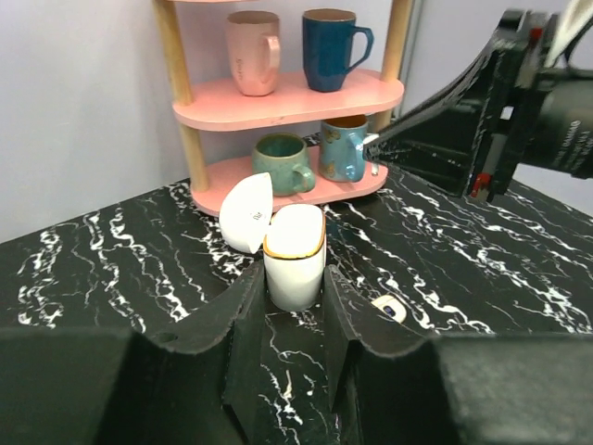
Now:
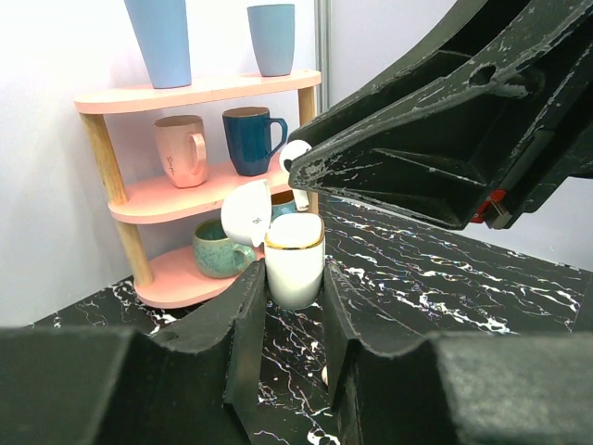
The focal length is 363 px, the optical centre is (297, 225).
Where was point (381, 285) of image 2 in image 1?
[439, 230]
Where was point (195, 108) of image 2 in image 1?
[273, 4]
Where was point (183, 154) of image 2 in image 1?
[255, 58]
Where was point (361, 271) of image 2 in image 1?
[420, 212]
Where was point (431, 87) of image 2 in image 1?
moved
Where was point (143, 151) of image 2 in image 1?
[211, 48]
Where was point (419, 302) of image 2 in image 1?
[476, 257]
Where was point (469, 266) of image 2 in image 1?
[541, 228]
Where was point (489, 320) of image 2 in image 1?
[550, 290]
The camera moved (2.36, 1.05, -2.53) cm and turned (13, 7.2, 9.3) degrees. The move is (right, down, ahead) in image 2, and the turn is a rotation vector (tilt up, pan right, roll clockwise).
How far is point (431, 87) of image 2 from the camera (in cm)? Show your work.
Same point in image 1: it moved, so can't triangulate
Estimated depth ≈ 13.2 cm
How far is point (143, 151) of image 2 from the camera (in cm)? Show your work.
Same point in image 1: (211, 48)
Lens distortion: small
Corrected for the turn = (211, 48) rotated by (-13, -7.2, -9.3) degrees = (149, 155)
Parallax in x = 149 − 143 = 6 px, too small to triangulate
Estimated depth ≈ 68.8 cm
